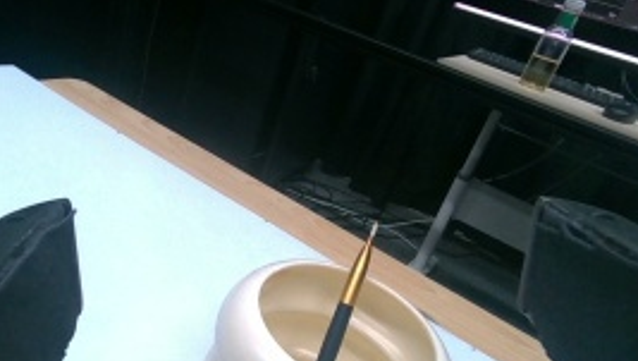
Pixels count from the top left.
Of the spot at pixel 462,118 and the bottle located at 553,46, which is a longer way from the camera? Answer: spot at pixel 462,118
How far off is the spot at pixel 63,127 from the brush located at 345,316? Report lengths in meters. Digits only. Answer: 0.40
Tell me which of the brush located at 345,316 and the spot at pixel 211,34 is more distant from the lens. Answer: spot at pixel 211,34
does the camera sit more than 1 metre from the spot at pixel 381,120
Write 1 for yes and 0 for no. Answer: 1
